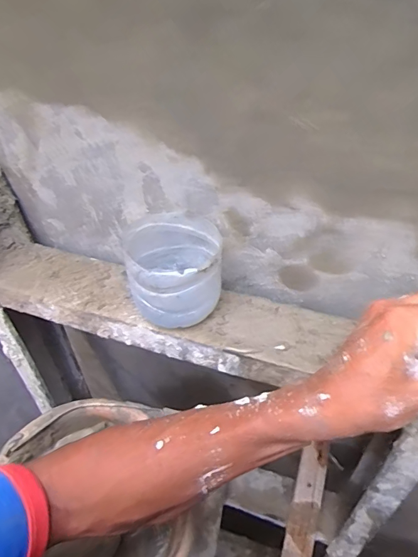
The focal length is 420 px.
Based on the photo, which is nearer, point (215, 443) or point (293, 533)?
point (215, 443)

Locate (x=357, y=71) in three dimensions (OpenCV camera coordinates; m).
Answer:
(0.087, -0.122, 0.250)

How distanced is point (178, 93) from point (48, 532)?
1.104ft

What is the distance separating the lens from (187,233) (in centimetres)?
41.9

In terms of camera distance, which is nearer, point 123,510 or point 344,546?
point 123,510

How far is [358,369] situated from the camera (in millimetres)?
272

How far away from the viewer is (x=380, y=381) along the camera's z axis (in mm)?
263

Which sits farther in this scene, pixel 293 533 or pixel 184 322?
pixel 293 533

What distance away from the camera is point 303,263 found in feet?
1.315

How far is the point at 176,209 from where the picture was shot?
40.2cm

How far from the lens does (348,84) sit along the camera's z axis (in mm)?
258

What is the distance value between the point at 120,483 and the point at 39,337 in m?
0.375

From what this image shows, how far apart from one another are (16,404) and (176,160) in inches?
33.63

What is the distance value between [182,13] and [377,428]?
0.282 metres

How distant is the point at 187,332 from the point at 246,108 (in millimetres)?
210

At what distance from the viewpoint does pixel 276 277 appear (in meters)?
0.432

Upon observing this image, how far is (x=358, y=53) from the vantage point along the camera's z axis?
0.793 feet

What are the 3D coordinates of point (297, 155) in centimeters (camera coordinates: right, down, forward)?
(6.5, -9.0, 31.1)

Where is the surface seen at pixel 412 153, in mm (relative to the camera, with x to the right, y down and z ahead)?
(134, -83, 281)

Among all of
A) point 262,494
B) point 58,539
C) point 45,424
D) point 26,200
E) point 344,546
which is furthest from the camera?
point 262,494

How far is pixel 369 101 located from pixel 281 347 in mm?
218

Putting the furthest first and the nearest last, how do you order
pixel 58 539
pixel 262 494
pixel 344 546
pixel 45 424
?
pixel 262 494 > pixel 344 546 > pixel 45 424 > pixel 58 539

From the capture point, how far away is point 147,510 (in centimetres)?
32.5
